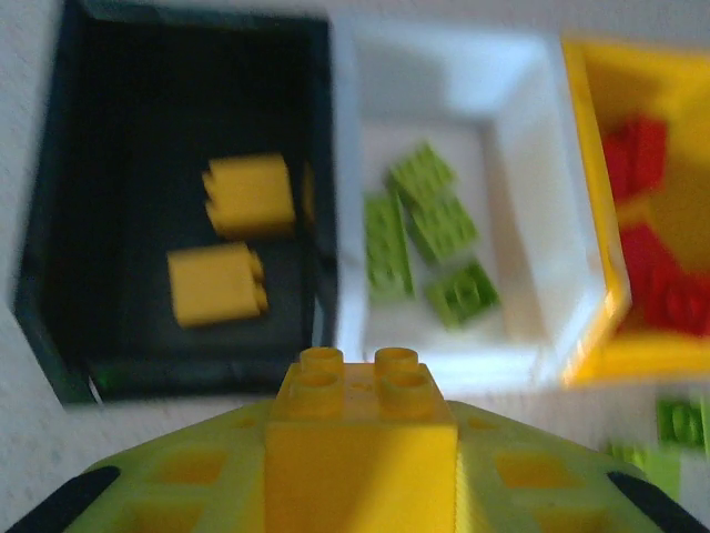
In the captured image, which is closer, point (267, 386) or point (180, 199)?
point (267, 386)

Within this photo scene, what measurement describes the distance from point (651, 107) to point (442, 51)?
153mm

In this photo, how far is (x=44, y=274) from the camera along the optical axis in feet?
0.533

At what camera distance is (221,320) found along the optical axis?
0.236 metres

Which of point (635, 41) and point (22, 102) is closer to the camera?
point (22, 102)

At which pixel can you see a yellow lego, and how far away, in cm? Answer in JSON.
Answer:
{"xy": [361, 405], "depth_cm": 7.6}

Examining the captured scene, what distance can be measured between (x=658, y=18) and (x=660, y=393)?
0.300 meters

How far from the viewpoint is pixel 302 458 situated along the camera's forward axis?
0.223 feet

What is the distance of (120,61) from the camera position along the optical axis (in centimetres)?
21.4

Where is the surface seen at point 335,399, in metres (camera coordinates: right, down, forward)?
(-0.003, 0.023, 0.074)

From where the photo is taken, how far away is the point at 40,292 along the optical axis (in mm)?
159

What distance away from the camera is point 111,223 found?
0.220m

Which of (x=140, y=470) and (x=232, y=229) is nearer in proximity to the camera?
(x=140, y=470)

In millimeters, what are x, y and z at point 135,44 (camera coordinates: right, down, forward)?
(-105, -106, 206)

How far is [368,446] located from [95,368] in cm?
16.4

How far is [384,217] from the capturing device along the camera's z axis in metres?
0.254

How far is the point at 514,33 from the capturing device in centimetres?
22.2
